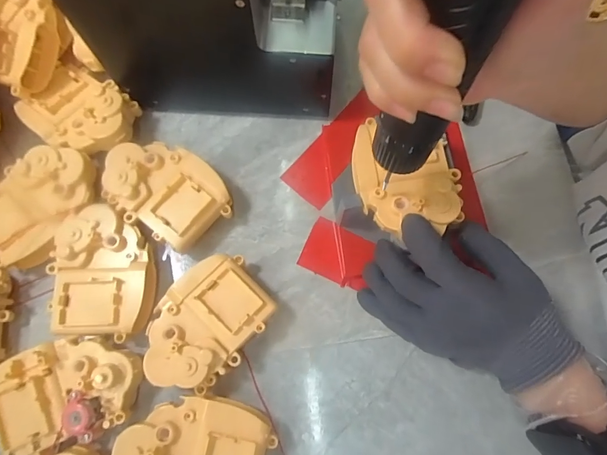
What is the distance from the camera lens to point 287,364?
0.952 ft

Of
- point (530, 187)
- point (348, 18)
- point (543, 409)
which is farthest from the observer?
point (348, 18)

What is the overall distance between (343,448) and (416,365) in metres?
0.084

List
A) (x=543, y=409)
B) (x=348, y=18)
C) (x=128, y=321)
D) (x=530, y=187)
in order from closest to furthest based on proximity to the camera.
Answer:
1. (x=543, y=409)
2. (x=128, y=321)
3. (x=530, y=187)
4. (x=348, y=18)

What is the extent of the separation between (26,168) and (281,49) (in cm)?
22.2

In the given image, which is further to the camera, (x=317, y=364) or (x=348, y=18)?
(x=348, y=18)

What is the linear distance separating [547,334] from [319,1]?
291 millimetres

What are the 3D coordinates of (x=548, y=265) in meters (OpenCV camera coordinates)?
(0.207, 0.032, 0.308)

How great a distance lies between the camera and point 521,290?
248 mm

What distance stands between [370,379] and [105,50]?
344 mm

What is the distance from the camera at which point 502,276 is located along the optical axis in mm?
251

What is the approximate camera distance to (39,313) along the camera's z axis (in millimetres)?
307

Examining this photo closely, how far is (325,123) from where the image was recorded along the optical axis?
0.355 metres

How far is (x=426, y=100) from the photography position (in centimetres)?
15.0

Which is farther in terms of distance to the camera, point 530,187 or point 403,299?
point 530,187

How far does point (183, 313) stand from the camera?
0.276 m

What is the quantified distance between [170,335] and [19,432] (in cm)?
11.7

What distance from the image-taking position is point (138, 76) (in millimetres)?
336

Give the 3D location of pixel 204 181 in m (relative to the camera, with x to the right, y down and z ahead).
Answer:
(-0.080, -0.037, 0.305)

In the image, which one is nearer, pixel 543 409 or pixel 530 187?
pixel 543 409

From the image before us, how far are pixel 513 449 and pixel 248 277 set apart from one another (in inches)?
9.30

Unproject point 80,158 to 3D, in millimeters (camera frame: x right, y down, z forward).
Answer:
(-182, -56, 313)

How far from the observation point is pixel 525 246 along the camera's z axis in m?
0.311
